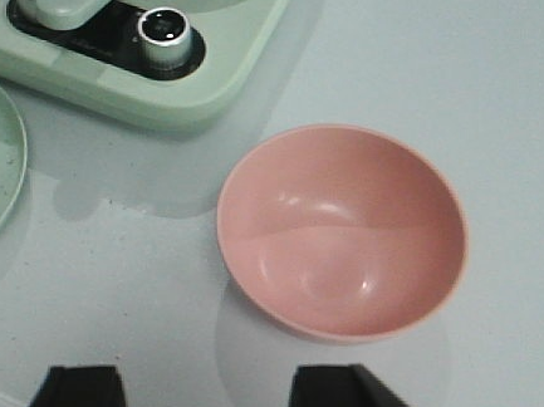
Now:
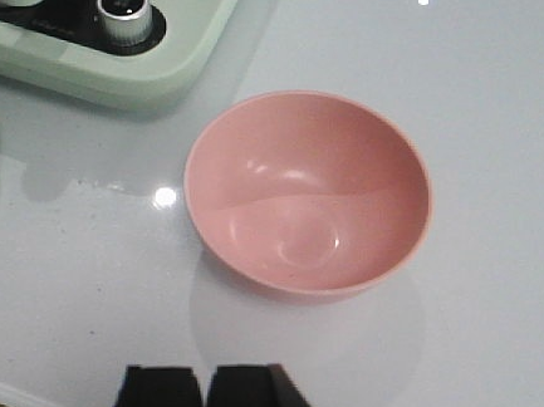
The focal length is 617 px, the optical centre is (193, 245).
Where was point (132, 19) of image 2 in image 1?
[172, 45]
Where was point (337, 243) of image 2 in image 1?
[367, 280]
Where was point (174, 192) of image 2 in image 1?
[203, 217]
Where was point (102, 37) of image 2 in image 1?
[141, 59]
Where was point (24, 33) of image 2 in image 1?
[63, 52]
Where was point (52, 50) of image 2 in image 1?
[90, 71]
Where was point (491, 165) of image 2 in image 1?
[529, 203]
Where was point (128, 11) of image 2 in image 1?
[169, 36]
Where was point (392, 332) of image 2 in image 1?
[418, 374]
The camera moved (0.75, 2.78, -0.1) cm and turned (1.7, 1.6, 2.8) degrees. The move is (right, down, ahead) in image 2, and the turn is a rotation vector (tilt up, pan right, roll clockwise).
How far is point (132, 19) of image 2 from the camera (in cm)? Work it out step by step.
Same point in image 1: (172, 45)
Lens distortion: small
With the camera's turn undone = (172, 45) rotated by (-1.7, -1.6, -2.8) degrees = (146, 66)
Shift in y = 66 − 19 = 47 px
Pixels from centre = 66 − 245 = -179 px
Depth = (focal length × move down − pixels from centre × move ahead) ÷ shift = (617 × 2.78 − (-179) × (-0.1)) ÷ 47 = (1715.26 − 17.9) ÷ 47 = 1697.36 ÷ 47 = 36.1 cm
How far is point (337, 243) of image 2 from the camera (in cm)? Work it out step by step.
Same point in image 1: (367, 280)
Lens distortion: small
With the camera's turn undone = (367, 280) rotated by (-1.7, -1.6, -2.8) degrees = (351, 290)
Shift in y = 290 − 243 = 47 px
Pixels from centre = 290 − 245 = 45 px
Depth = (focal length × move down − pixels from centre × move ahead) ÷ shift = (617 × 2.78 − 45 × (-0.1)) ÷ 47 = (1715.26 − (-4.5)) ÷ 47 = 1719.76 ÷ 47 = 36.6 cm
